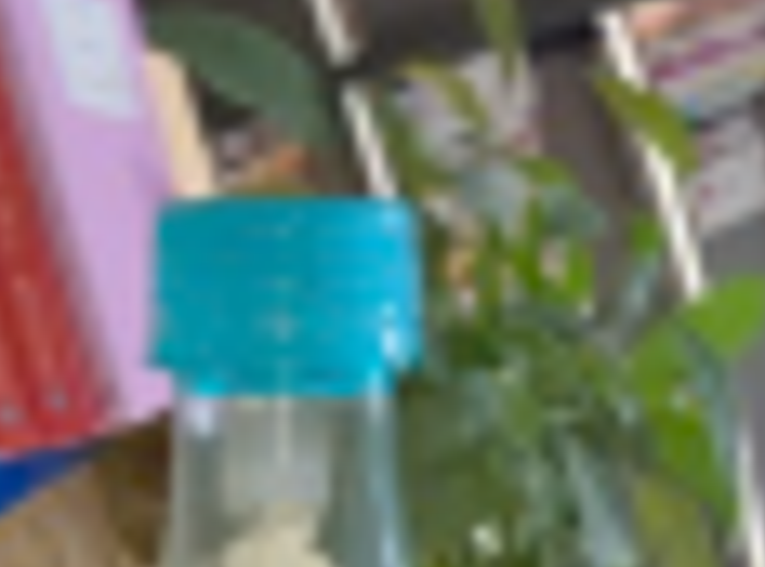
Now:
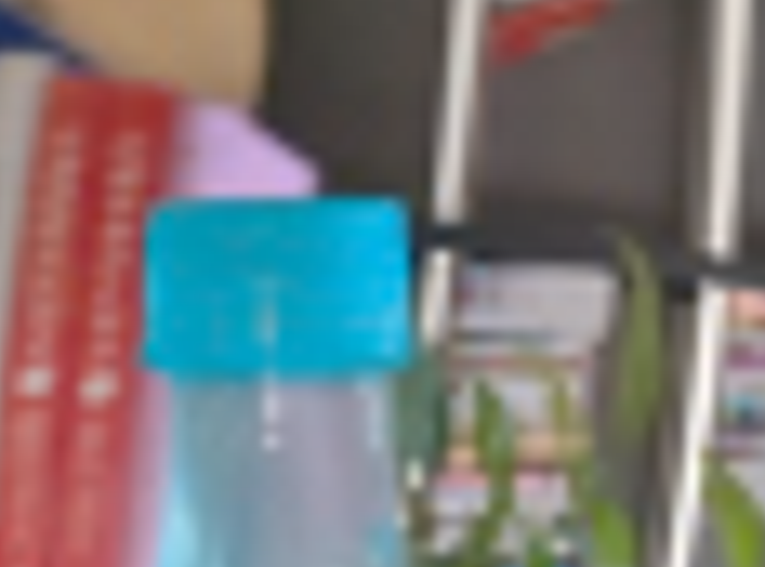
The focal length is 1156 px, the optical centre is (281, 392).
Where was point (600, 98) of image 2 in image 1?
out of view
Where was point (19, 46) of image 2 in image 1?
out of view
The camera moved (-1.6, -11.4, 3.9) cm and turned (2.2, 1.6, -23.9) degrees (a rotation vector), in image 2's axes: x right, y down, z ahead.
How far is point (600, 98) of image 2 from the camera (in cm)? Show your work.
Same point in image 1: out of view, so can't triangulate
Depth by eye ≈ 194.8 cm
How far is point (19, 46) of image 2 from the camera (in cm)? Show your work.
Same point in image 1: out of view, so can't triangulate
Depth by eye ≈ 33.8 cm
